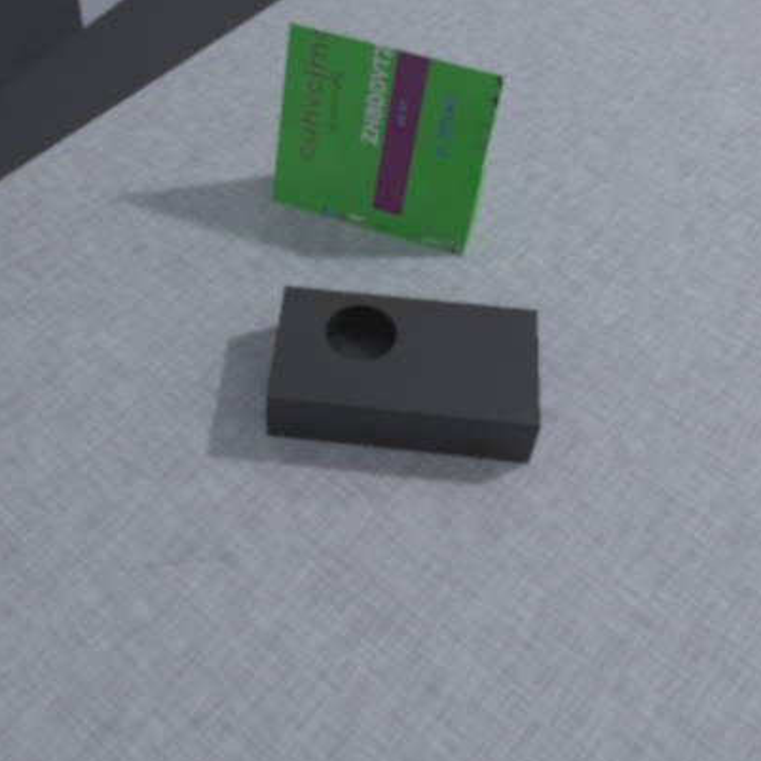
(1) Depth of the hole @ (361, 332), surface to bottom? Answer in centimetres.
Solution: 1.4
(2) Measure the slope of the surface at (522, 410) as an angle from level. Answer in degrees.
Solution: 0
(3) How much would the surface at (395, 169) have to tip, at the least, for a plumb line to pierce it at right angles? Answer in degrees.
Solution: 76
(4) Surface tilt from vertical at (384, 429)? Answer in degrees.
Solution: 0
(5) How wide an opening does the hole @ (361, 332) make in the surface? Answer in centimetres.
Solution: 2.7
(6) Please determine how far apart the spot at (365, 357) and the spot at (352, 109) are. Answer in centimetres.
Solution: 10.6
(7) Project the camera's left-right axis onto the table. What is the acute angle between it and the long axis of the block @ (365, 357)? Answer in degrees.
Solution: 4
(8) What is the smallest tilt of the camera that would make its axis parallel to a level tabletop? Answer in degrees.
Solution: 54
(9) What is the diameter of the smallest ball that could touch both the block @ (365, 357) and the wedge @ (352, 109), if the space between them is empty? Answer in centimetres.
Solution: 4.7
